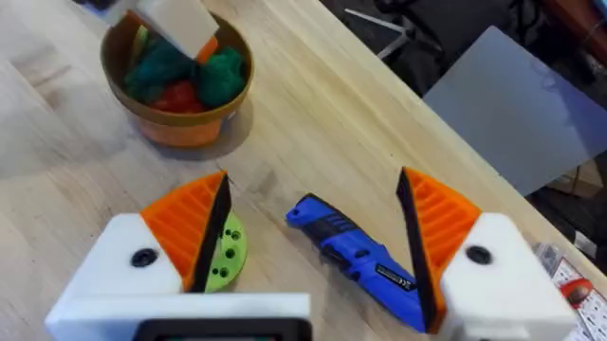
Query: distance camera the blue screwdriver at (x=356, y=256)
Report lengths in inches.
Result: Roughly 14.4 in from the viewpoint.
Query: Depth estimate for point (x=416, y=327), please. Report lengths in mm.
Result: 362 mm or so.
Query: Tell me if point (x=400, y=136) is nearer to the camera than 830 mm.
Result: Yep
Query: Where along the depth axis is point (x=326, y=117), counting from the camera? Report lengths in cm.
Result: It's roughly 48.1 cm from the lens.
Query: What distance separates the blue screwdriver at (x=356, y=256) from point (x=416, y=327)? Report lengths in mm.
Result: Close to 97 mm.
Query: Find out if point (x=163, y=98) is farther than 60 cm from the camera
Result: Nope
